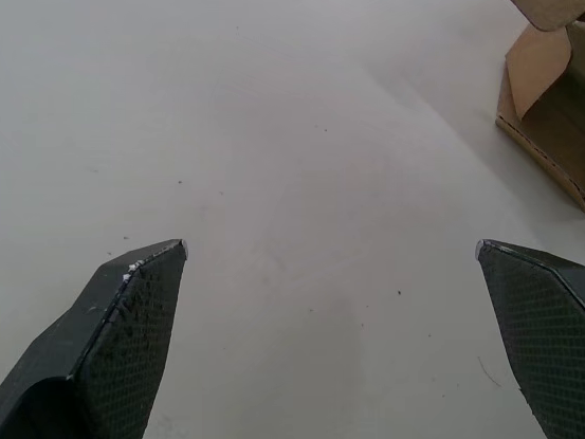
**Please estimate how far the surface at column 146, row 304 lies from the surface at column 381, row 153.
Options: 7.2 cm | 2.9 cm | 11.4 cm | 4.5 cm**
11.4 cm

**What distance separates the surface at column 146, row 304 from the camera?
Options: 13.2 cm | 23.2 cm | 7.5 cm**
7.5 cm

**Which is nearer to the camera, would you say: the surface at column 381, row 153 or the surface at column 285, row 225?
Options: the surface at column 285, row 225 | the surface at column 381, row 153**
the surface at column 285, row 225

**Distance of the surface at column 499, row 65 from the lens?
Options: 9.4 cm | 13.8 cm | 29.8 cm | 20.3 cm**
20.3 cm

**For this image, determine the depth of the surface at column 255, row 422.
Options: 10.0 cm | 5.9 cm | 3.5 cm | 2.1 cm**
10.0 cm

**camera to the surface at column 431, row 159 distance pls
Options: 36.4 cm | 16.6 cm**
16.6 cm

